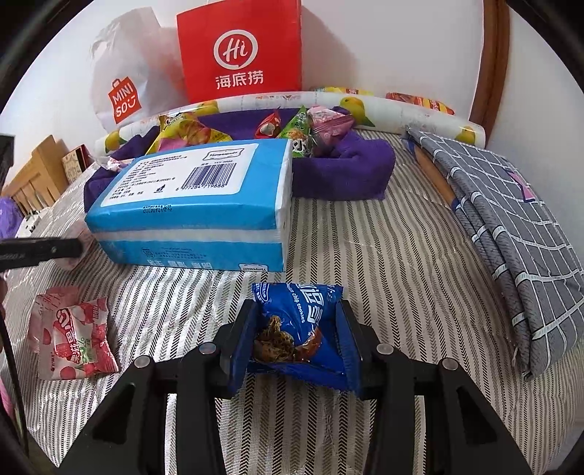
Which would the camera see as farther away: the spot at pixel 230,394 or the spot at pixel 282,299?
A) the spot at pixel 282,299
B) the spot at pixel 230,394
A
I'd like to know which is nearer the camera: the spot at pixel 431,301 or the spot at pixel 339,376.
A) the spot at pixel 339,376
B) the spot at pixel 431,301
A
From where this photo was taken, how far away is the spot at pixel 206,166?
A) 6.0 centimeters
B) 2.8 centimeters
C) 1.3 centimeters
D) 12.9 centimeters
D
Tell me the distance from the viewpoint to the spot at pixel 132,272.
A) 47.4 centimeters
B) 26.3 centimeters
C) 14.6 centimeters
C
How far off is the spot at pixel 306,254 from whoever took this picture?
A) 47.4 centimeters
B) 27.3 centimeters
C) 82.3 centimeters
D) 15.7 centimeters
D
